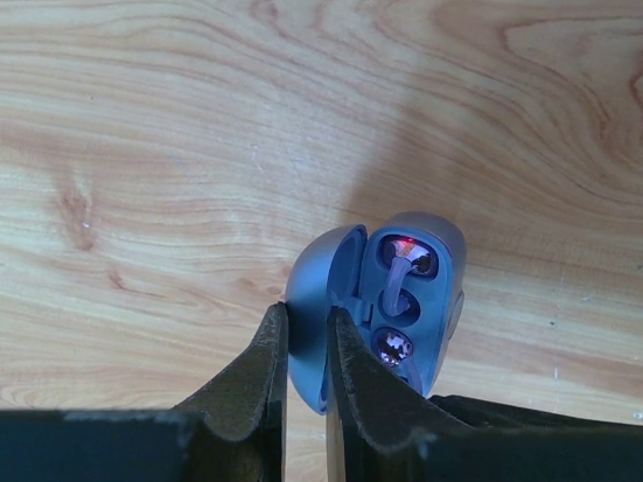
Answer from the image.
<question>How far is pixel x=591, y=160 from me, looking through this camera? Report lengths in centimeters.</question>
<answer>16.0 centimeters</answer>
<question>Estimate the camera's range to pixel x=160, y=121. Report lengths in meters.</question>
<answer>0.184 meters</answer>
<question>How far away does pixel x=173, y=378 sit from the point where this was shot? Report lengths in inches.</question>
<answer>9.2 inches</answer>
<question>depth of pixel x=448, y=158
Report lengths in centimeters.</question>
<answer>16.9 centimeters</answer>
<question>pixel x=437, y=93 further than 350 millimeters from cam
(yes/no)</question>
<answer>no</answer>
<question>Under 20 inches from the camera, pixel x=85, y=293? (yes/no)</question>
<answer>yes</answer>
